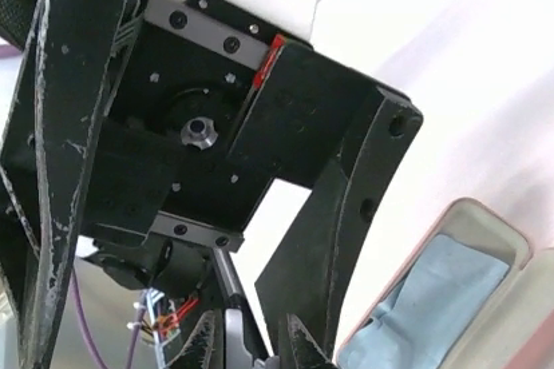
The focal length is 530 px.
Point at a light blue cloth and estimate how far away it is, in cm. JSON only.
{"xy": [422, 320], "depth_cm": 38.8}
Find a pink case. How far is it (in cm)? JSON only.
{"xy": [530, 326], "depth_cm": 32.5}
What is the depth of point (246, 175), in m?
0.225
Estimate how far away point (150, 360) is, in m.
0.627
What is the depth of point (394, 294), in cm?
38.8
